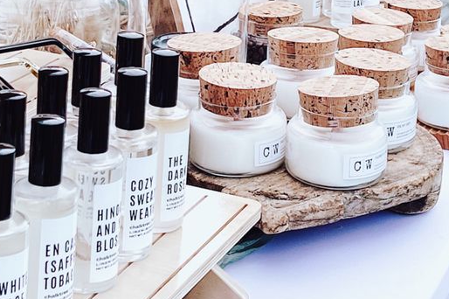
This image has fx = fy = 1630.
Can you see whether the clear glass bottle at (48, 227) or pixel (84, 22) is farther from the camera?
Pixel (84, 22)

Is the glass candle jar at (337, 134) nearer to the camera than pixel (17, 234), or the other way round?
Pixel (17, 234)

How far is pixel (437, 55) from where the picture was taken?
173 centimetres

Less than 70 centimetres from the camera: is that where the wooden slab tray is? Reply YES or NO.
NO

